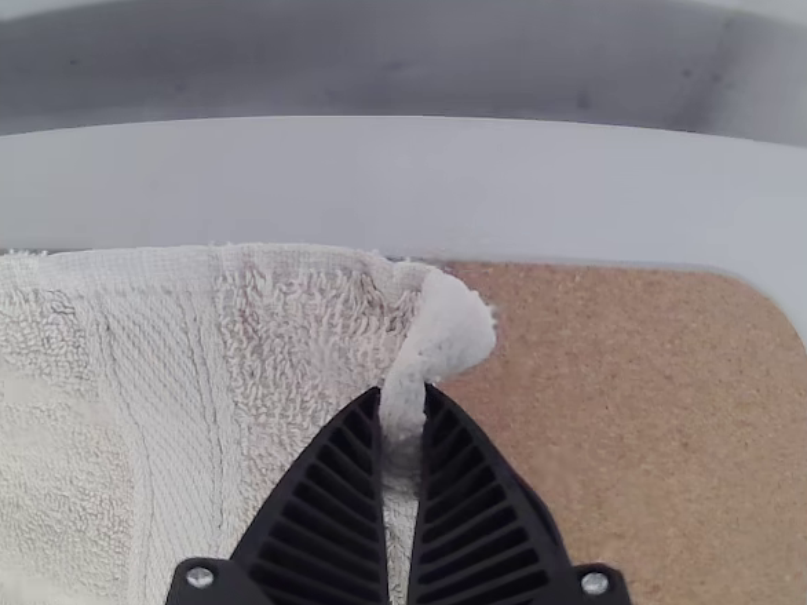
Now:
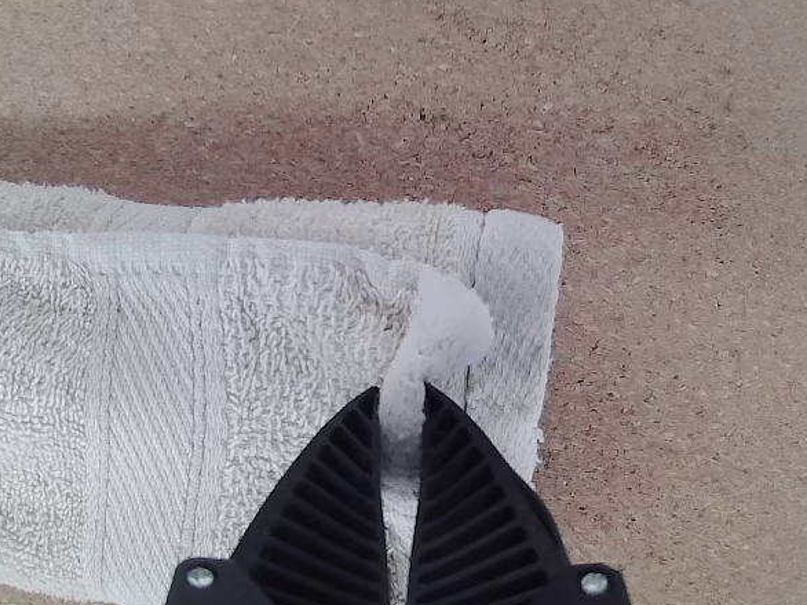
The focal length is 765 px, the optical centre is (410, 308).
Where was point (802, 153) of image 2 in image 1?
out of view
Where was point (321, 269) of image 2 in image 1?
moved
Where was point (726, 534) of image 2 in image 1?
out of view
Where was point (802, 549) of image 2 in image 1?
out of view
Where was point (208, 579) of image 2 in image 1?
on the gripper
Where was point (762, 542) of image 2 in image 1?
out of view
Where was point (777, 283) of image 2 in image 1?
out of view
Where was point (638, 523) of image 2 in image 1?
out of view
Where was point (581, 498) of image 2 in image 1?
out of view
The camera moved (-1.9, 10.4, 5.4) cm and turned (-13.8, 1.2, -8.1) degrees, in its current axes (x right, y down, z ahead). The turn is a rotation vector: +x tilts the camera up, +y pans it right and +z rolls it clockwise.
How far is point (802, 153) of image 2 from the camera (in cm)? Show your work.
Same point in image 1: out of view, so can't triangulate
Depth ≈ 16.6 cm
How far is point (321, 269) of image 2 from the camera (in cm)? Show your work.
Same point in image 1: it moved, so can't triangulate
Depth ≈ 14.5 cm
